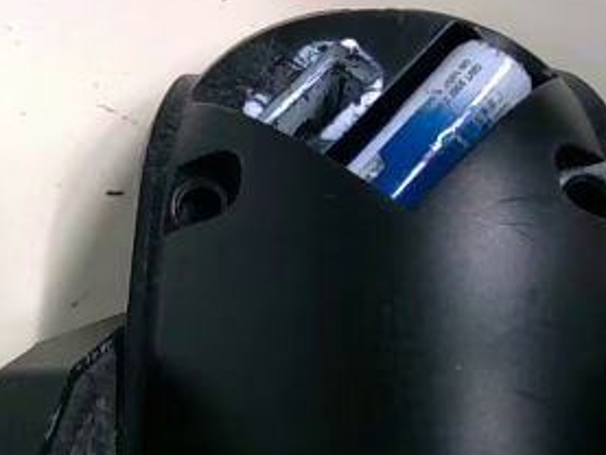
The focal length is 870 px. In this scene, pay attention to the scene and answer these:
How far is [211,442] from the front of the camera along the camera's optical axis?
80 millimetres

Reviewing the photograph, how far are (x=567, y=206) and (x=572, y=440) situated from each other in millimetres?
25

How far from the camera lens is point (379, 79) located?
0.10 m

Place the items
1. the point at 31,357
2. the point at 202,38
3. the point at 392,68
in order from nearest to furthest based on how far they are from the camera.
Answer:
the point at 31,357, the point at 392,68, the point at 202,38

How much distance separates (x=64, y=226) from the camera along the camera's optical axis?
4.61 inches

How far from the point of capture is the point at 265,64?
0.10 meters

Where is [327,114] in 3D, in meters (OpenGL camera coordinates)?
(0.003, 0.013, -0.099)

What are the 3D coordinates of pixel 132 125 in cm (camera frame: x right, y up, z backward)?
(-2.4, 1.5, -12.4)

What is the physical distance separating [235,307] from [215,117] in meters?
0.02

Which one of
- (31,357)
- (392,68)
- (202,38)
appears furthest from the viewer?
(202,38)

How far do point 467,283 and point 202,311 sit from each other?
2.7 centimetres

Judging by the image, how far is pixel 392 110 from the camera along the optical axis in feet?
0.32

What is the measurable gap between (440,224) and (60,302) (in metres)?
0.05

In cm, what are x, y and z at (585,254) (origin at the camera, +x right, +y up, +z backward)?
(2.9, -0.3, -8.9)

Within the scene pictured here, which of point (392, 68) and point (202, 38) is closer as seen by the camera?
point (392, 68)

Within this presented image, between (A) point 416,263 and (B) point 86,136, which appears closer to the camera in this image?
(A) point 416,263

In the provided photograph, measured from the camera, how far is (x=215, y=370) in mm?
83

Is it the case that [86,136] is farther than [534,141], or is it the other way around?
[86,136]

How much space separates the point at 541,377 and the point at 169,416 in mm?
36

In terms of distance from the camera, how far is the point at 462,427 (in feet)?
0.26

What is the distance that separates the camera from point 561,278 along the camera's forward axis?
8.7 centimetres

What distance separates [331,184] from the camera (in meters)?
0.09

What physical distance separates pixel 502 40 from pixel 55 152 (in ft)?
0.21
